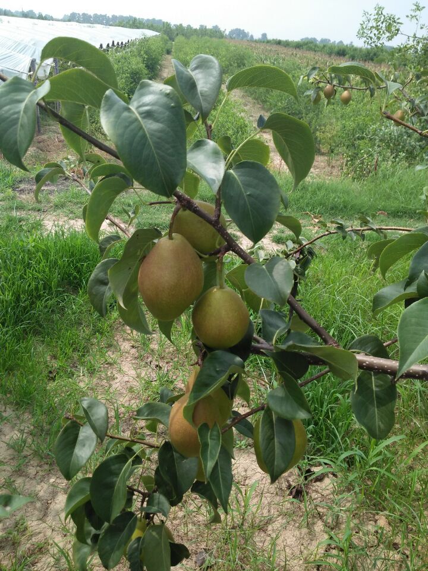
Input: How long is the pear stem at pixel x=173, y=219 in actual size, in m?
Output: 0.035
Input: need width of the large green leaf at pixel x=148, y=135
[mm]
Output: 57
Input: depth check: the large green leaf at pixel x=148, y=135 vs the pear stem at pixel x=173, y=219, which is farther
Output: pear stem
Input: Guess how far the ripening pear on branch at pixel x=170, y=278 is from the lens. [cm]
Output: 64.7
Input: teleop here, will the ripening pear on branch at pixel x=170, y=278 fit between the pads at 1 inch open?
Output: No.
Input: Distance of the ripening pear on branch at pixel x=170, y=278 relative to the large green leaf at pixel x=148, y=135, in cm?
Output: 13.8
